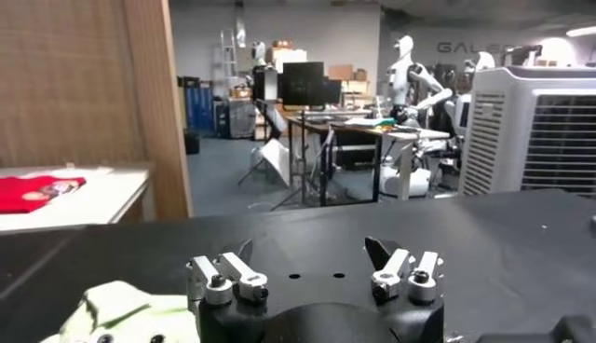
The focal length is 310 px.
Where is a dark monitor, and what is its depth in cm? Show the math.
Pixel: (303, 85)
Endpoints: (281, 84), (323, 84)
Size in pixels = 323 − 281 = 42 px
Real size ≈ 32.4 cm
Distance = focal length × real size ÷ size in pixels = 310 × 32.4 ÷ 42 = 239.1 cm
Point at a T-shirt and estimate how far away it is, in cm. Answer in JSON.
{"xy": [25, 193], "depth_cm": 73.8}
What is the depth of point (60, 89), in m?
1.18
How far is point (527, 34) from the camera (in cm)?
765.7
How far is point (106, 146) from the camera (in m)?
1.30
